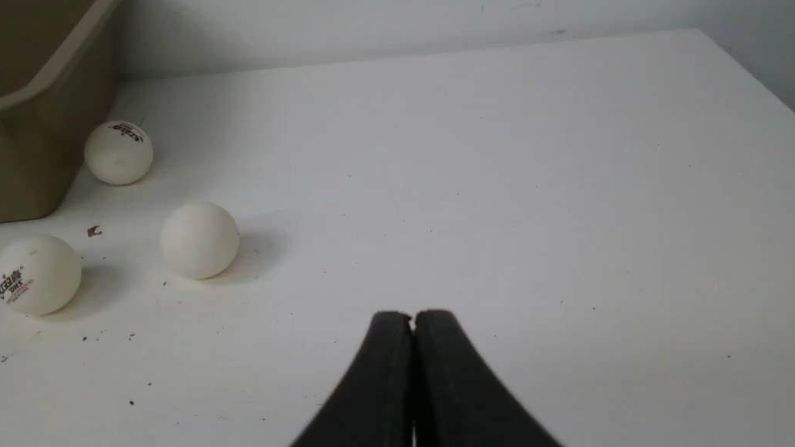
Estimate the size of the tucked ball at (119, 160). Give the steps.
Physical size ≈ 4.1 cm
Opposite edges: (119, 120), (119, 185)
Size in the image = 185 − 120 = 65 px
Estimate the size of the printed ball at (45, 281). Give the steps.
Physical size ≈ 3.9 cm
Opposite edges: (9, 245), (67, 303)
Size in the image = √((67 − 9)² + (303 − 245)²) = 82 px
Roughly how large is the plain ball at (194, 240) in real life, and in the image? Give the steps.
Physical size ≈ 3.8 cm
Opposite edges: (160, 244), (239, 237)
Size in the image = √((239 − 160)² + (244 − 237)²) = 79 px
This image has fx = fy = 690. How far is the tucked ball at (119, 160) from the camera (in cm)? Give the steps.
Distance from the camera = focal length × physical size ÷ size in the image = 690 × 4.1 ÷ 65 = 43.5 cm
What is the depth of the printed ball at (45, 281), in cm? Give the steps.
Distance from the camera = focal length × physical size ÷ size in the image = 690 × 3.9 ÷ 82 = 32.8 cm
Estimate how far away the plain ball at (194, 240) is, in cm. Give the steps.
Distance from the camera = focal length × physical size ÷ size in the image = 690 × 3.8 ÷ 79 = 33.2 cm
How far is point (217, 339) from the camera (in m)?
0.330
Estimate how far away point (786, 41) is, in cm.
61.7
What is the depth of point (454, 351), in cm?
9.9
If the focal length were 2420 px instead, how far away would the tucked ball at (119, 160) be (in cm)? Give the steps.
Distance from the camera = focal length × physical size ÷ size in the image = 2420 × 4.1 ÷ 65 = 152.6 cm
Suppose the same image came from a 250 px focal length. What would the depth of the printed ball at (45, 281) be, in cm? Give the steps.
Distance from the camera = focal length × physical size ÷ size in the image = 250 × 3.9 ÷ 82 = 11.9 cm
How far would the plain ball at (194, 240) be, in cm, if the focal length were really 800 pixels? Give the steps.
Distance from the camera = focal length × physical size ÷ size in the image = 800 × 3.8 ÷ 79 = 38.5 cm
